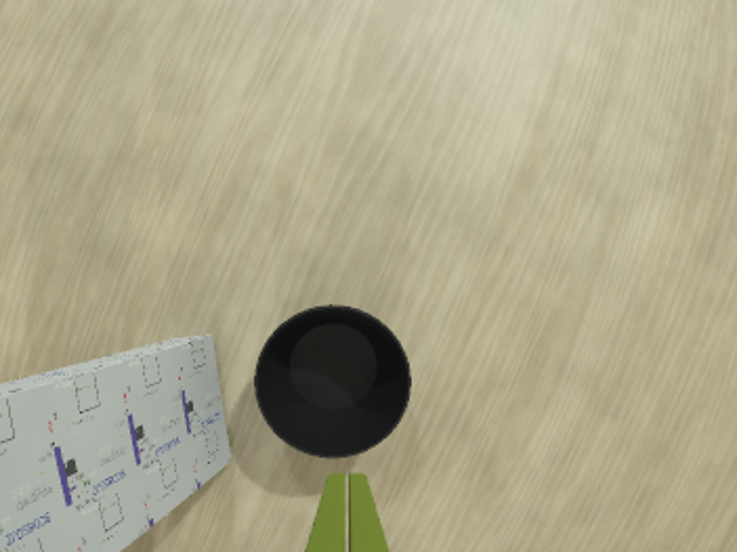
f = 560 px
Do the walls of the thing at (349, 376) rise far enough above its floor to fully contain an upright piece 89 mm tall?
No
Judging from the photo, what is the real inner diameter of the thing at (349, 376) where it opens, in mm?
80
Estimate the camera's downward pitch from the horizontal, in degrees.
87
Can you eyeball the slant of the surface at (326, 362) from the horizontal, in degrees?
0
